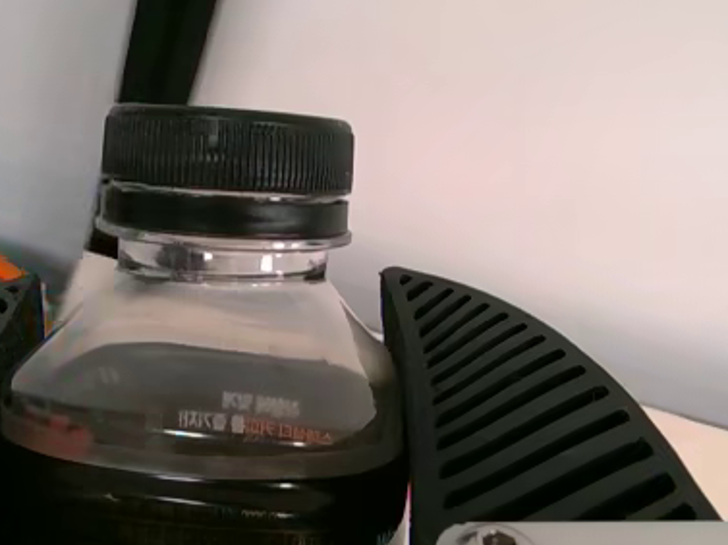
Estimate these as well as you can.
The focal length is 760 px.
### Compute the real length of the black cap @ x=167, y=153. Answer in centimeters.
approximately 3.6 centimeters

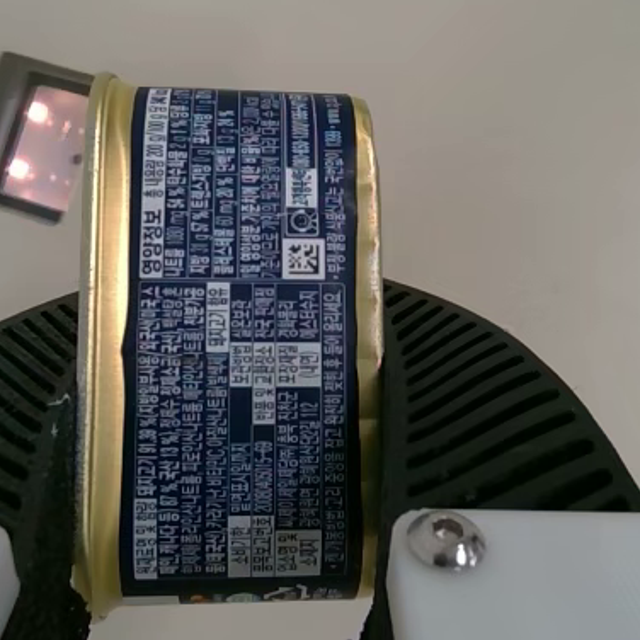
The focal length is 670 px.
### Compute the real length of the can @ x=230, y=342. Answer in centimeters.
approximately 8.1 centimeters

